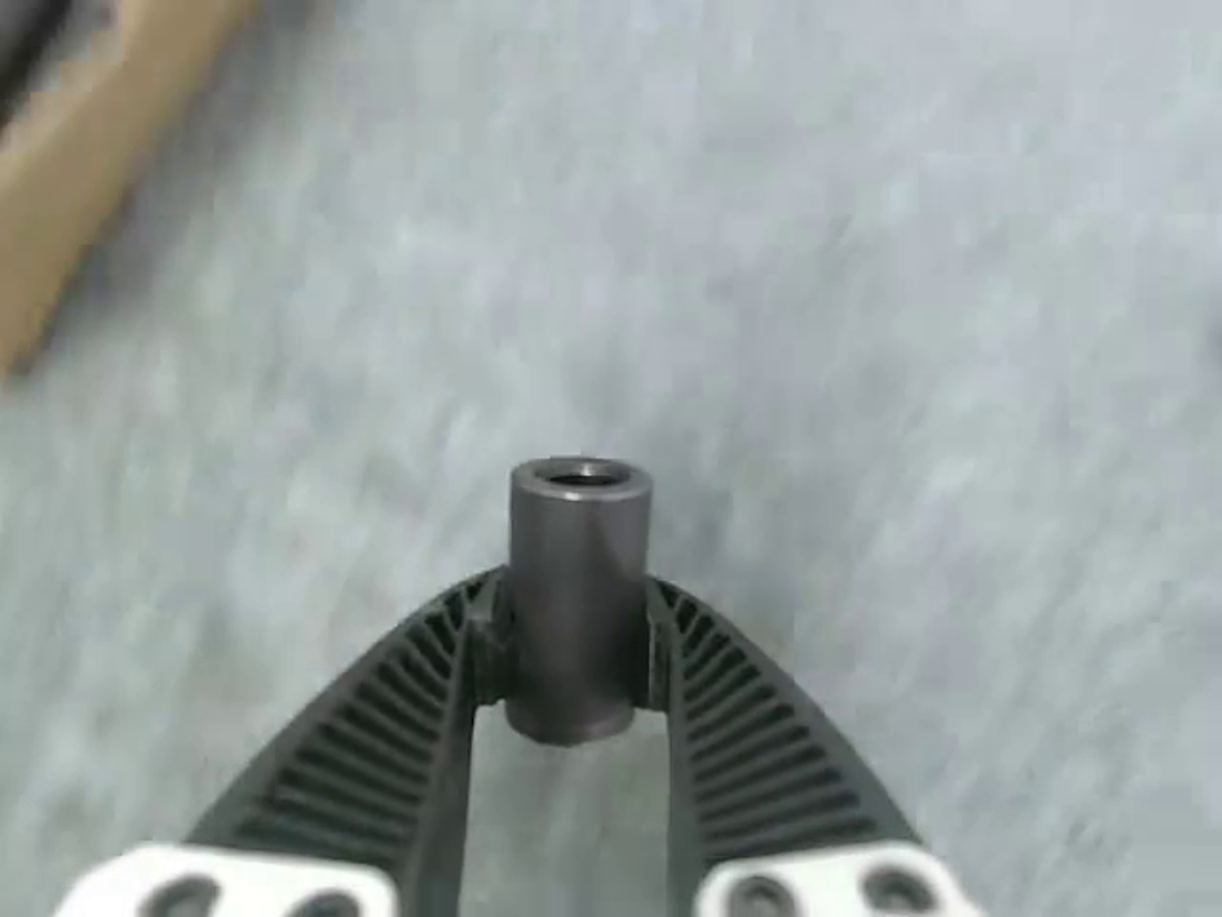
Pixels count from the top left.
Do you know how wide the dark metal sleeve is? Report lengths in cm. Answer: 1.8 centimeters.
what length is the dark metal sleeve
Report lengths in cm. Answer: 4.0 centimeters.
